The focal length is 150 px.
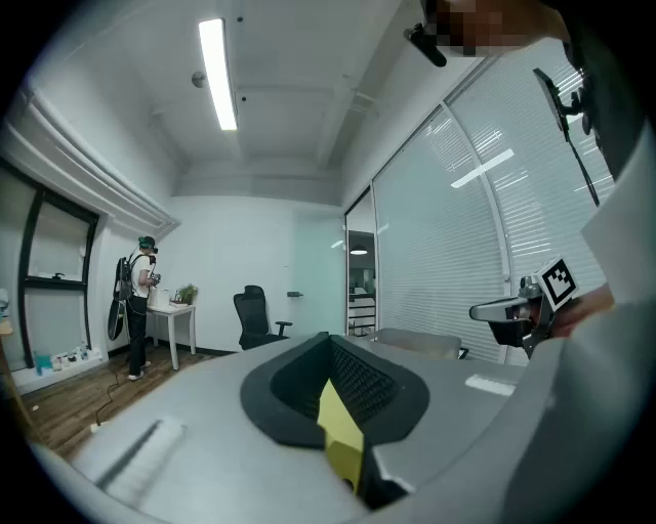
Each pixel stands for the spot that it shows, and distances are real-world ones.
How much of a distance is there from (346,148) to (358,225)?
5.318 ft

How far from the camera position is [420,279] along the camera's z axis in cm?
105.8

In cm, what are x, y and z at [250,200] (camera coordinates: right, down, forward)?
(-137.8, -105.7, 246.5)

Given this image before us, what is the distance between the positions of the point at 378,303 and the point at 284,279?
147.8 cm

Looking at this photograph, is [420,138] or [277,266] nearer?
[420,138]

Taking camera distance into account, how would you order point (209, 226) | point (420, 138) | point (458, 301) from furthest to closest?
point (209, 226) > point (420, 138) > point (458, 301)

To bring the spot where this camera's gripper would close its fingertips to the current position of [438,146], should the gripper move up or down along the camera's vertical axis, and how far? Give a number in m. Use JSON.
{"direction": "up", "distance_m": 0.891}

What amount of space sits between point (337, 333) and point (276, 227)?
203.8 cm

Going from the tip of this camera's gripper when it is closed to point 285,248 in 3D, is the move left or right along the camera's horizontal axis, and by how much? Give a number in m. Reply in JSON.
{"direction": "left", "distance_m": 0.709}

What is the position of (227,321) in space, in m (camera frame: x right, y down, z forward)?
(-1.589, 0.977, 2.070)

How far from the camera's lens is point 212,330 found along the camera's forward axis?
1.99m

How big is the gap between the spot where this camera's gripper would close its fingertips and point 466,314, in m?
0.99

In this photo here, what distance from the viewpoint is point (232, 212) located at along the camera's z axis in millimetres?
2351

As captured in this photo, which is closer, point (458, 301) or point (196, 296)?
point (458, 301)

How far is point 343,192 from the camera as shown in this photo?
2.84m

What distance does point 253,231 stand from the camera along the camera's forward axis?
2.38m

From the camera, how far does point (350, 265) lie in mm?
2751

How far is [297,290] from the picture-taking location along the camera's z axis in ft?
7.84

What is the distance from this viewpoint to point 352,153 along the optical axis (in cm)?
249.9

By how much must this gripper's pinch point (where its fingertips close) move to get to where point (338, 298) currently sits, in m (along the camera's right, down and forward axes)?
(0.159, 0.590, 2.403)

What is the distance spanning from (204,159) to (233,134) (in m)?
1.21

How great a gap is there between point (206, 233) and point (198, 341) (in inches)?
70.37

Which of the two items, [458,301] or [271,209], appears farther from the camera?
[271,209]

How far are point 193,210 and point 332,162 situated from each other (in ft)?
9.72

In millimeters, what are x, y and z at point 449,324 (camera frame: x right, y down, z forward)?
(747, 406, 772)

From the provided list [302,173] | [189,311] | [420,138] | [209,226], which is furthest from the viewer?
[302,173]

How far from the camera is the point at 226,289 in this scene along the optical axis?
214.8cm
